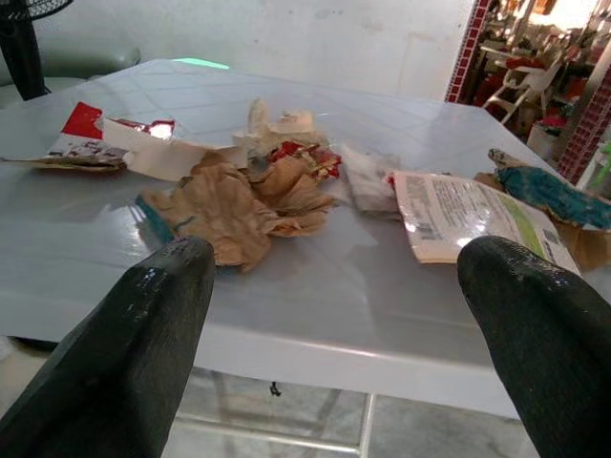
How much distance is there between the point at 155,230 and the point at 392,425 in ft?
3.00

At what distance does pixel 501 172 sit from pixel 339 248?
21.4cm

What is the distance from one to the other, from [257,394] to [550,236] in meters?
0.88

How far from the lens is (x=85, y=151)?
0.39 m

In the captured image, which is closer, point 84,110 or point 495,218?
point 495,218

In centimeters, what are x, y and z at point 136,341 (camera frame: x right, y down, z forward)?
(-2.6, 1.8, 5.9)

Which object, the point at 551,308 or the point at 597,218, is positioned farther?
the point at 597,218

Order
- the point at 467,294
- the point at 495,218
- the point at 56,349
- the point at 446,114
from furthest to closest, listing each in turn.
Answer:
the point at 446,114 > the point at 495,218 > the point at 467,294 > the point at 56,349

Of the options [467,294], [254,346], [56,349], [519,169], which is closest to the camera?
[56,349]

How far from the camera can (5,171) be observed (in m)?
0.34

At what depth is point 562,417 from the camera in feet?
0.21

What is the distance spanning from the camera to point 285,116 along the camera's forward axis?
432 mm

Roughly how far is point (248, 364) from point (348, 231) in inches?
5.77

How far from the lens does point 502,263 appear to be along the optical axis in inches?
3.32

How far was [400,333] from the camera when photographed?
0.779 ft

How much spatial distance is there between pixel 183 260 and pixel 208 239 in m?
0.18

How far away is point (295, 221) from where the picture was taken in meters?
0.28

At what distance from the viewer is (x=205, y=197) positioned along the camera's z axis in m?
0.30

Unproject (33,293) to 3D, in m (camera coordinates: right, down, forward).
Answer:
(-0.161, 0.040, 0.228)

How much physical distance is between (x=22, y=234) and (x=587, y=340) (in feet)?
1.06

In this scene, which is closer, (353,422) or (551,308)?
(551,308)

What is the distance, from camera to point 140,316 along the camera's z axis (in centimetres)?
6.3

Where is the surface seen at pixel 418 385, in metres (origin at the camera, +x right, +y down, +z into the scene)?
(0.065, 0.094, 0.225)
